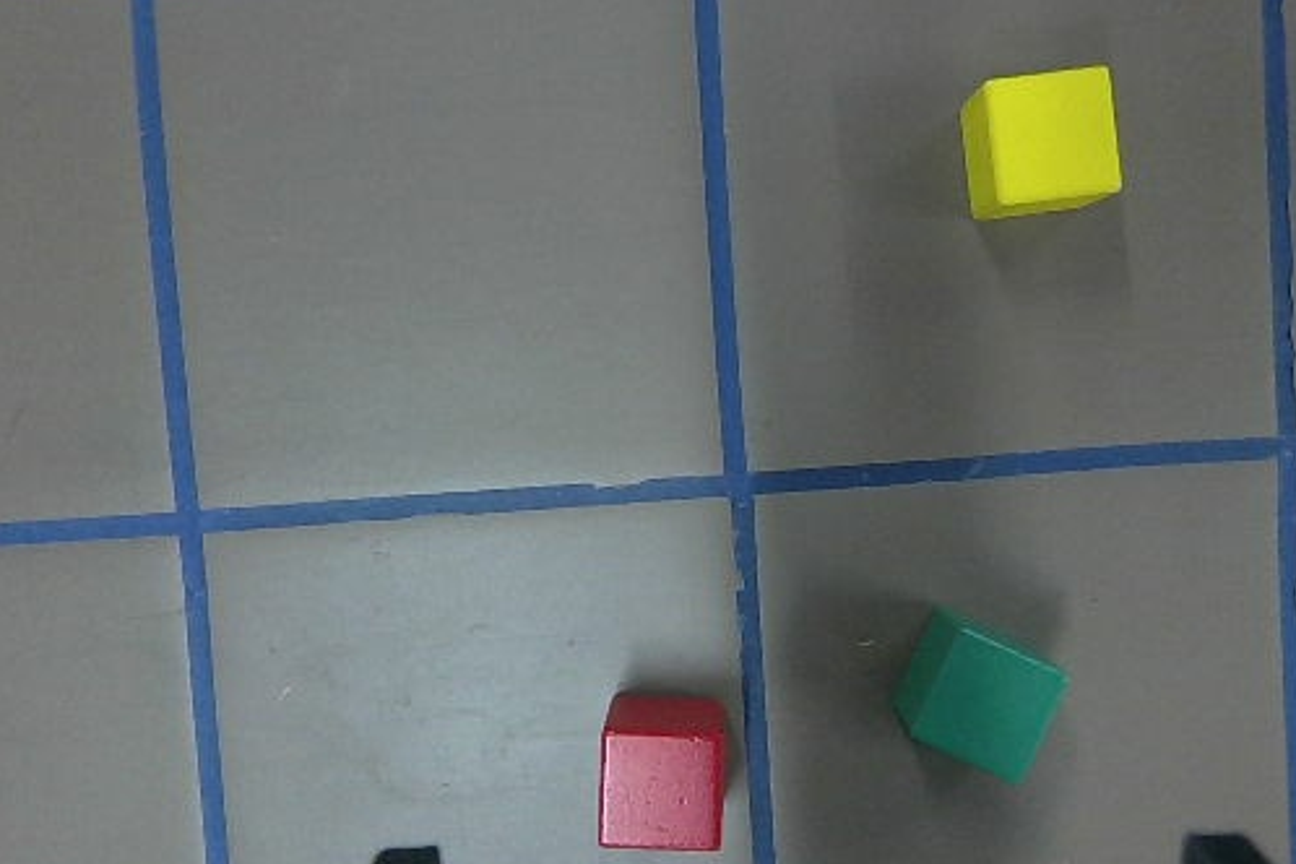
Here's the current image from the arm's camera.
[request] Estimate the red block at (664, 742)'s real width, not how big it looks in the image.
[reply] 48 millimeters
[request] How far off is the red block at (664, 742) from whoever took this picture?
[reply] 477 millimeters
